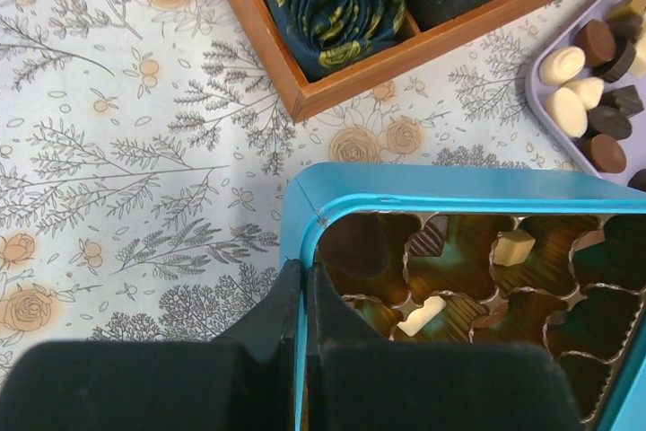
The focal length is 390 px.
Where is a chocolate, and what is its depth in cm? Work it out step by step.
Location: (593, 39)
Edges: (585, 24), (605, 62)
Size in pixels = sqrt((605 - 585)^2 + (62 - 24)^2) = 43 px
Real size ≈ 3.4 cm
Depth = focal length * real size / size in pixels = 390 * 3.4 / 43 = 30.8 cm
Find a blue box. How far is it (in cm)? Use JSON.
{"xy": [334, 190], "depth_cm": 14.5}
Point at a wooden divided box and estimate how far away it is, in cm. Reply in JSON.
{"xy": [308, 98], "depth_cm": 23.6}
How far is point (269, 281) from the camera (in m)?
0.265
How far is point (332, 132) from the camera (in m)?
0.282
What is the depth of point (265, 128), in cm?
27.5
